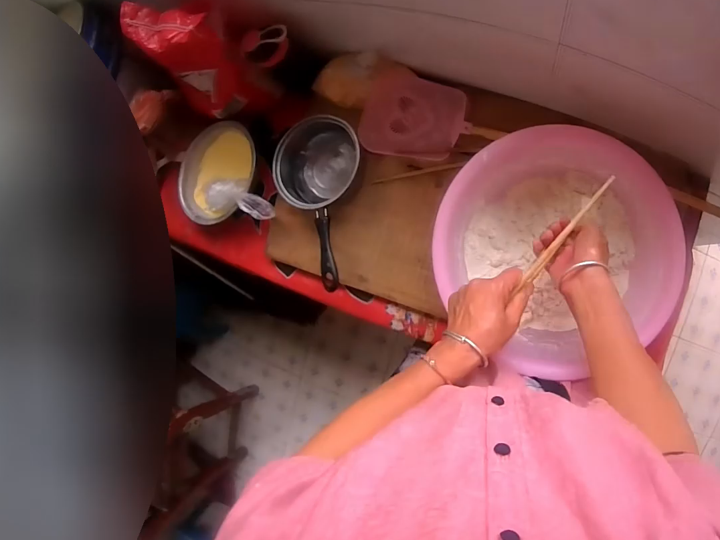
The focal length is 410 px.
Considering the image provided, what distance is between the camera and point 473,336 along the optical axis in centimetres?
40.5

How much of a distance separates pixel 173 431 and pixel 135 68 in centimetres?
107.1

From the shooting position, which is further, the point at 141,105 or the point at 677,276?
the point at 141,105

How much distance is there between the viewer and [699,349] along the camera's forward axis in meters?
1.05

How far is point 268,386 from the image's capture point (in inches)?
63.90

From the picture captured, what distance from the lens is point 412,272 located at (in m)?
0.69

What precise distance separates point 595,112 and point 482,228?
0.846 ft

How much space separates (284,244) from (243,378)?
1.09m

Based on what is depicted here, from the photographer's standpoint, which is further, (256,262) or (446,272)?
(256,262)

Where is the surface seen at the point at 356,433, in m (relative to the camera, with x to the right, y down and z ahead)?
(-0.008, 0.152, 0.368)

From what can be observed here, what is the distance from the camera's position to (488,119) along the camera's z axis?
63.4 centimetres

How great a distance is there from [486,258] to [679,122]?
0.38m

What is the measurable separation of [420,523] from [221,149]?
32.01 inches

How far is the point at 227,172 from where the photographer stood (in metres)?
0.84

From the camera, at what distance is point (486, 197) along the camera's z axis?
577 mm

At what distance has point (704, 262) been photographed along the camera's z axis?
40.95 inches

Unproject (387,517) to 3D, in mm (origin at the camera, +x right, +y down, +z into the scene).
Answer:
(9, 152, 223)

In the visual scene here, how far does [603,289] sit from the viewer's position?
380 millimetres

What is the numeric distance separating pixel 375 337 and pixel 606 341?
1.11 m

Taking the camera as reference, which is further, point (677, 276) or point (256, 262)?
point (256, 262)

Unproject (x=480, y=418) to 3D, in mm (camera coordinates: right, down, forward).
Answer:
(97, 124, 316)
